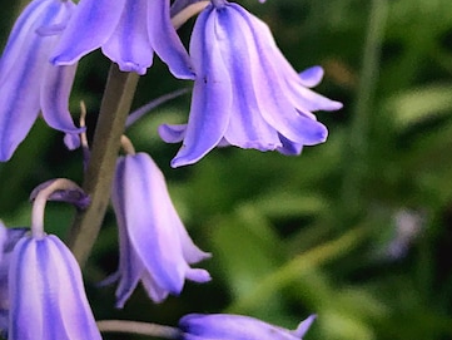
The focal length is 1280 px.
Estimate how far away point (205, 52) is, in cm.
14.6
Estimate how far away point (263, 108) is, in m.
0.147
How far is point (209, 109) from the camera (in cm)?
14.3
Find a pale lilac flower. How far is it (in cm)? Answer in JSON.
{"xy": [127, 5], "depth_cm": 14.1}
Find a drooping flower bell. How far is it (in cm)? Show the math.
Location: (246, 90)
Opposite edges: (195, 23), (294, 153)
Size in the image = √((294 - 195)² + (153 - 23)²) = 163 px
True size ≈ 1.9 cm
Distance from the camera = focal length · true size / size in the image = 1280 · 1.9 / 163 = 14.9 cm
